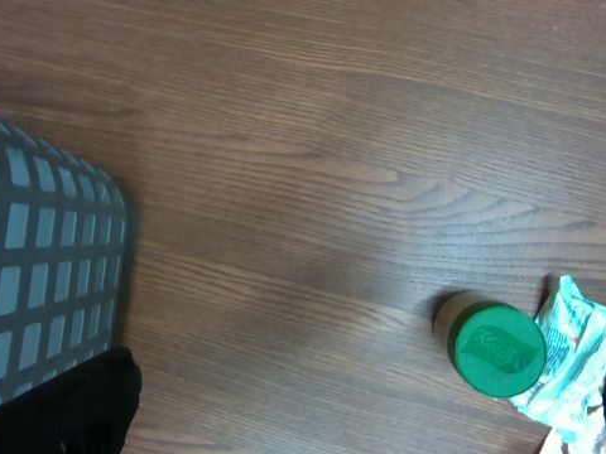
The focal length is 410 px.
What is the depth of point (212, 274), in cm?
38.5
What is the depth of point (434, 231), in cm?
38.0
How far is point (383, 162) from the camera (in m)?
0.384
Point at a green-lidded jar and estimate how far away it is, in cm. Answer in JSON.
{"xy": [487, 333], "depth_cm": 29.2}
